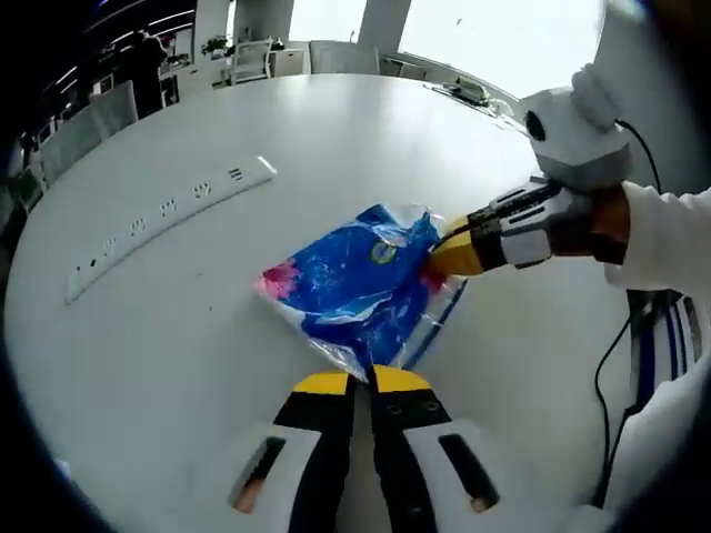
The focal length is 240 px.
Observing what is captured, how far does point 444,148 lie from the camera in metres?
0.357

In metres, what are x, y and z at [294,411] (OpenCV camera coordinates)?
(-0.025, 0.054, 0.071)

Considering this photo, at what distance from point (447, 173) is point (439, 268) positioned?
195 millimetres

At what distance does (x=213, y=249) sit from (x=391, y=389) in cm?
16.2

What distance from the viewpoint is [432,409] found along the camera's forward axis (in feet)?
0.233

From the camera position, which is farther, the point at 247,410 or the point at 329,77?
the point at 329,77

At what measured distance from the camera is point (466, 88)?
0.917m

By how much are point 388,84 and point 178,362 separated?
937mm

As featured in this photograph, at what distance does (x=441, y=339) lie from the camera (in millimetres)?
152

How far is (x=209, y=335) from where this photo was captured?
122 mm

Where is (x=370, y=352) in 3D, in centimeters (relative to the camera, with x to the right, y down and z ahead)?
(0.4, 4.6, 11.7)

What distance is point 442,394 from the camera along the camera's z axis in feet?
0.421

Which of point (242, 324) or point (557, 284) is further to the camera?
point (557, 284)

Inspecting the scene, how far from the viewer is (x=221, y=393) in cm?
10.4

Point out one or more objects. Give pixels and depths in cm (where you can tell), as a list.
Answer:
- white sleeve (672, 239)
- blue plastic packet (356, 283): 14.0 cm
- white table (200, 344): 11.7 cm
- long white power strip (167, 217): 16.7 cm

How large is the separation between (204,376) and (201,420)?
0.029m

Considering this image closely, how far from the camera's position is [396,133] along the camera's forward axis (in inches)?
13.83

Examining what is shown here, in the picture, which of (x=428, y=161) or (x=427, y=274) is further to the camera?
(x=428, y=161)
